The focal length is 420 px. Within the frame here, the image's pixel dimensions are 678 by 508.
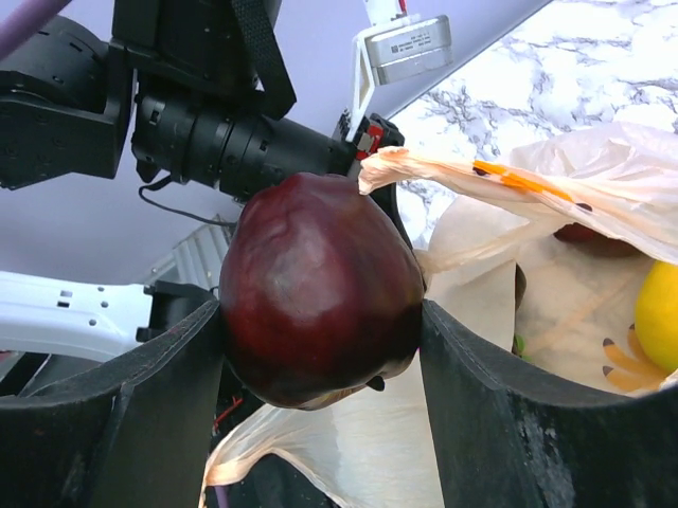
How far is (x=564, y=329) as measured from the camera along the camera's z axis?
0.358m

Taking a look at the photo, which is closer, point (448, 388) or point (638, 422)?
point (638, 422)

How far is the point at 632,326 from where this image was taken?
33.6 cm

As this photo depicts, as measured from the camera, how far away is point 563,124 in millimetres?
479

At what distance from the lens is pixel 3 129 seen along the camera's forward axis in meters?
0.191

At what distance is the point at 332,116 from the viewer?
0.648 m

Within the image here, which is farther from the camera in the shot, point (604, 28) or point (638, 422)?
point (604, 28)

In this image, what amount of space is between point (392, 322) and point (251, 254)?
47 mm

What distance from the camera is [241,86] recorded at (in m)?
0.216

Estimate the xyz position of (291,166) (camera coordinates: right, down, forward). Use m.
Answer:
(-0.028, -0.050, 0.231)

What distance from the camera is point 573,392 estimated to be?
2.67 inches

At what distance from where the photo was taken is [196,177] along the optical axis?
241mm

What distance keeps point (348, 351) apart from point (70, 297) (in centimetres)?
31.3

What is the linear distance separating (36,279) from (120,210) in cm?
30.3

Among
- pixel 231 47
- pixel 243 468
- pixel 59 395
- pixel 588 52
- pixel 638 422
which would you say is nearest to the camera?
pixel 638 422

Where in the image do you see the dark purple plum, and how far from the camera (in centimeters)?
(318, 307), 11.5 centimeters

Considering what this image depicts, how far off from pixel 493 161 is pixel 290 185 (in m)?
0.419

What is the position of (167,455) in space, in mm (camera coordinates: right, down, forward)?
(-38, 44, 90)
